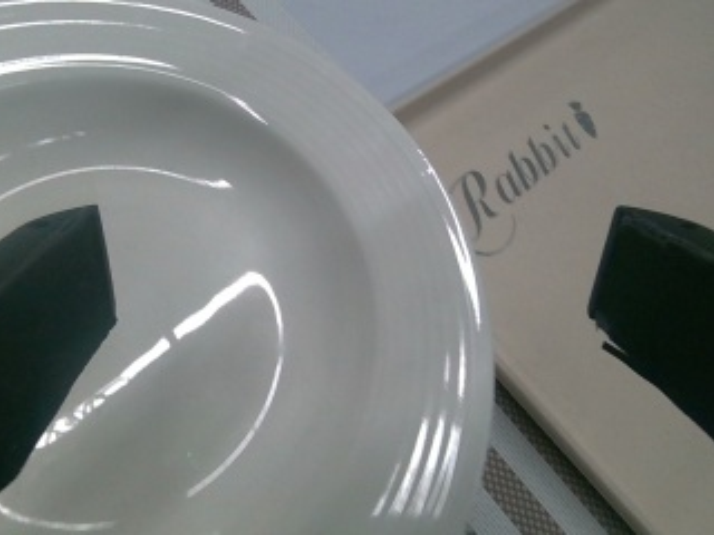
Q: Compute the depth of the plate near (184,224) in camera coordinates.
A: Its depth is about 15.8 centimeters.
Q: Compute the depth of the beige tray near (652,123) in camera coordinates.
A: Its depth is about 23.4 centimeters.
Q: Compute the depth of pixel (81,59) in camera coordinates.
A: Its depth is about 14.6 centimeters.
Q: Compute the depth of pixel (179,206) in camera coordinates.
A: Its depth is about 15.9 centimeters.
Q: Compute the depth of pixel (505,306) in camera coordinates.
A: Its depth is about 17.9 centimeters.
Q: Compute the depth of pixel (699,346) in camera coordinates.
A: Its depth is about 7.2 centimeters.
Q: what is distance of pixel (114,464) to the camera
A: Somewhere near 12.7 centimeters.
